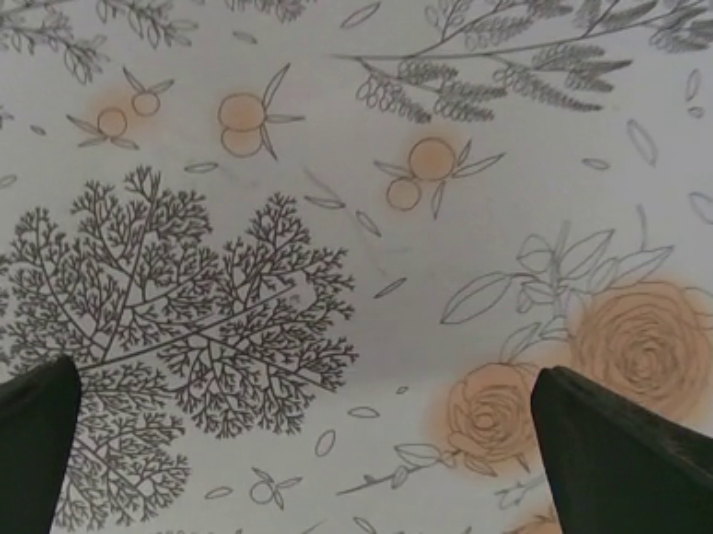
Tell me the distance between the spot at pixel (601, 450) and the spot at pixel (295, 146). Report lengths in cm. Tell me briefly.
Roughly 9.8 cm in a straight line.
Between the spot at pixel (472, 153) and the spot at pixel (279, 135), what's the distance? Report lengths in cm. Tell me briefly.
Roughly 4.8 cm in a straight line.
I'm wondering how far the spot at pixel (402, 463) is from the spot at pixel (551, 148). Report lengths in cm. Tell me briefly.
Close to 8.8 cm.
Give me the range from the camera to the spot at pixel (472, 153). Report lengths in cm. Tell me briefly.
I'd estimate 18.3 cm.
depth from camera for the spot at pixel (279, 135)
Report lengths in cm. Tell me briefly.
Close to 17.4 cm.
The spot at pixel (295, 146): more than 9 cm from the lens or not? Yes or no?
Yes.
